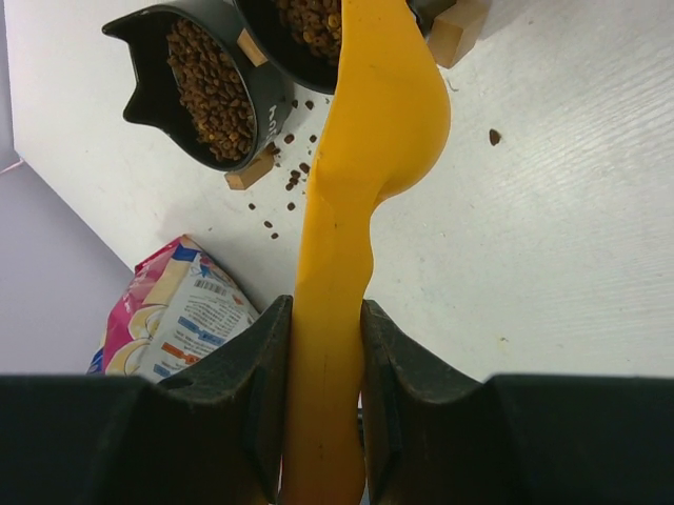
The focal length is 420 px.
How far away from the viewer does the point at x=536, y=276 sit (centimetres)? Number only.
30.5
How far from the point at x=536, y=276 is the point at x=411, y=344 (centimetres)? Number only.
24.7
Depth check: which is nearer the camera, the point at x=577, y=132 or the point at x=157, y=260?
point at x=577, y=132
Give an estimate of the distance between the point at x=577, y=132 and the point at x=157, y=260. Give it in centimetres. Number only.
51.3
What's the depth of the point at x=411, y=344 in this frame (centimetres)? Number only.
9.6
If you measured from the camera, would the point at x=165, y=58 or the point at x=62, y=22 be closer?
point at x=165, y=58
